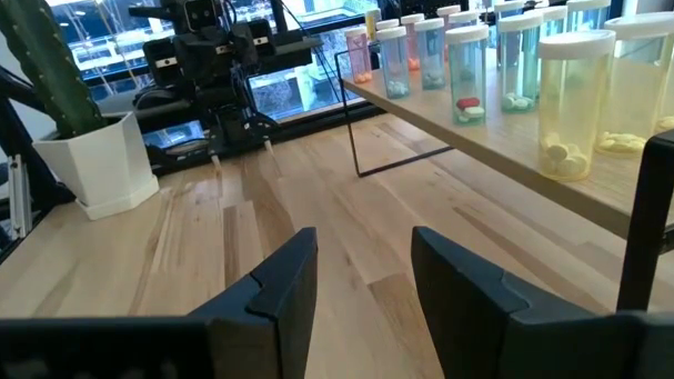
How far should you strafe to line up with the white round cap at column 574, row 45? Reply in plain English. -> The horizontal offset in the image from the tool tip to the white round cap at column 574, row 45 is 8cm right.
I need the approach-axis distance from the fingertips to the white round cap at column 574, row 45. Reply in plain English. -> Only counting the approach direction, the white round cap at column 574, row 45 is forward of the fingertip plane by 5cm.
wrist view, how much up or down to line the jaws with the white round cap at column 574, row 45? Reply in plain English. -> To line the gripper up with the white round cap at column 574, row 45 in its own frame, it must move 6cm up.
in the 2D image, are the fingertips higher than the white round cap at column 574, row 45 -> No.
